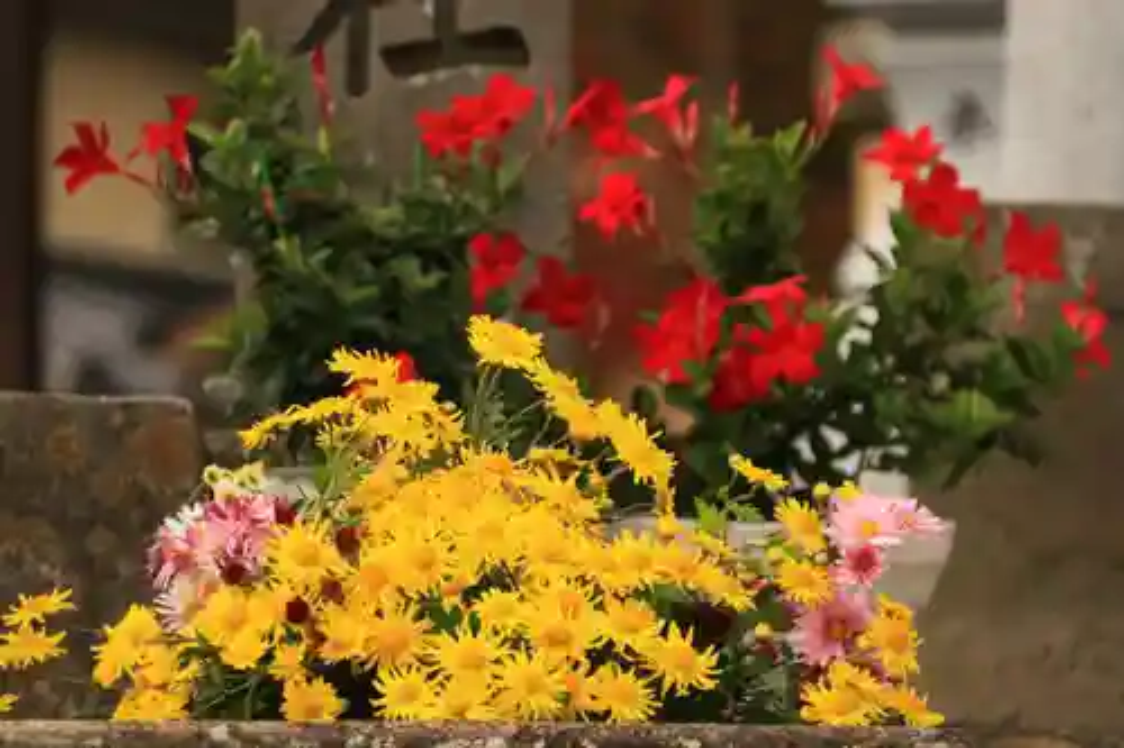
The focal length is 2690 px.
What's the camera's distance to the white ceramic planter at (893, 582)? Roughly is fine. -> 2.0 meters
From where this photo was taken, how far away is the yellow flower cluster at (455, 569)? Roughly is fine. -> 1.4 meters
